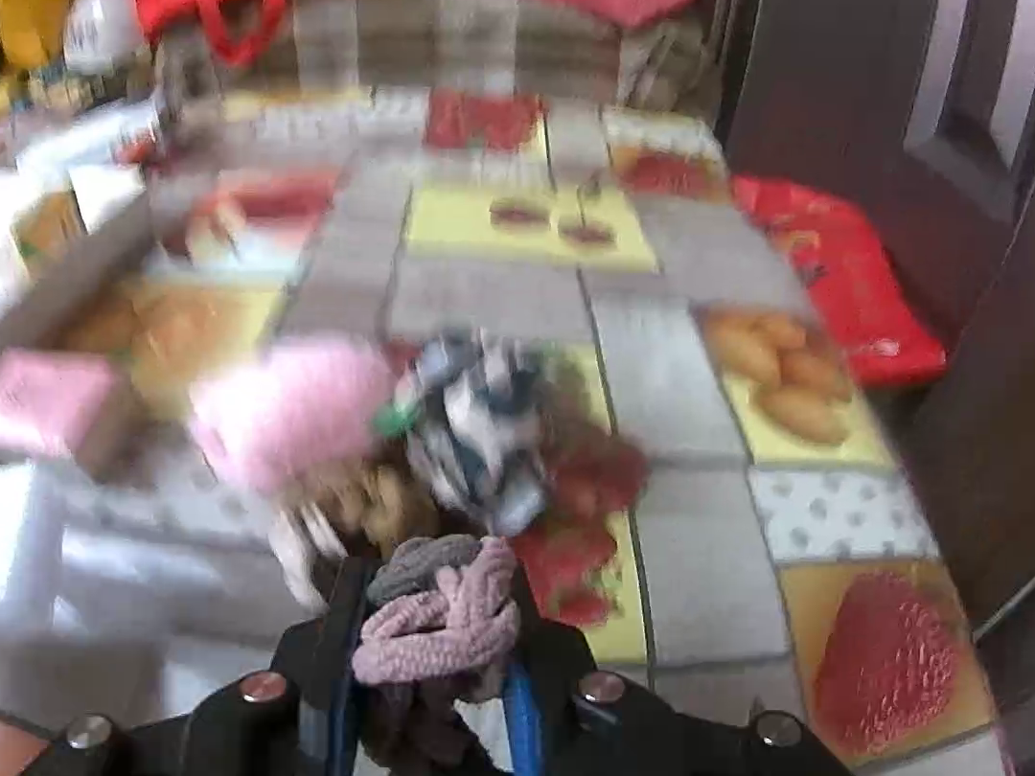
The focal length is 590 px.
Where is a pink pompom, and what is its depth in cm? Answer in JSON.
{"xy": [275, 417], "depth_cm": 18.4}
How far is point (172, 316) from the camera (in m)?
0.289
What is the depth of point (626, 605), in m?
0.182
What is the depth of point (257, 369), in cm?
19.5
